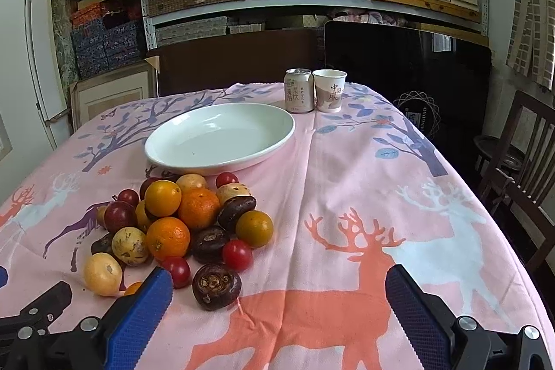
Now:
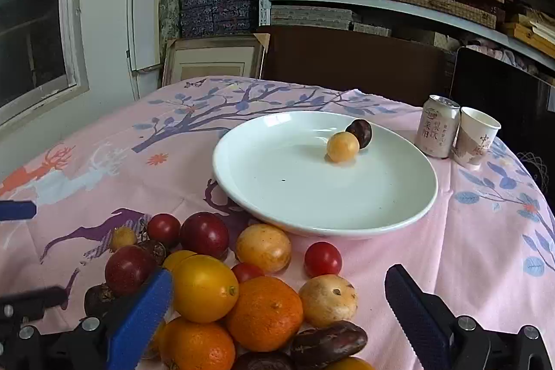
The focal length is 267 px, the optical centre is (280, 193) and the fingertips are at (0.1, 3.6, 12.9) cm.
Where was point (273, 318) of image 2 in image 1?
[202, 201]
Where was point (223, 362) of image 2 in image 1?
[184, 237]
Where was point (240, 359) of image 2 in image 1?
[193, 235]
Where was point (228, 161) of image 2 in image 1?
[155, 151]
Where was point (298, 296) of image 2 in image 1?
[214, 194]
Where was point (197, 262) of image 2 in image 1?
[156, 183]
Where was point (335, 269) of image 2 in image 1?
[234, 182]
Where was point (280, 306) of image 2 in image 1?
[204, 195]
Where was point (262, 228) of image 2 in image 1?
[187, 175]
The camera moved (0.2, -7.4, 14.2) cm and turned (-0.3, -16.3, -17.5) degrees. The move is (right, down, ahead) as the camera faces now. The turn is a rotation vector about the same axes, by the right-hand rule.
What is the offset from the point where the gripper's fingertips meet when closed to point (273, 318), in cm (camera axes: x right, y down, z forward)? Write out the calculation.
Same point in image 1: (202, 201)
Lens distortion: too large to triangulate
Depth by eye ≈ 13.5 cm
Right of the camera ≈ -0.4 cm
Down from the camera ≈ 6.8 cm
Offset = (right, down, depth) - fingertips = (-0.4, 6.8, 13.5) - (0.1, 3.6, 12.9) = (-0.5, 3.2, 0.6) cm
Is that point where the fingertips would close? no
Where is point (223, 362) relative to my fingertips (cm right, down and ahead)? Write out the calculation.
Same point in image 1: (184, 237)
Lens distortion: too large to triangulate
Depth by eye ≈ 12.3 cm
Right of the camera ≈ -3.1 cm
Down from the camera ≈ 9.2 cm
Offset = (right, down, depth) - fingertips = (-3.1, 9.2, 12.3) - (0.1, 3.6, 12.9) = (-3.2, 5.6, -0.6) cm
Is that point where the fingertips would close? no
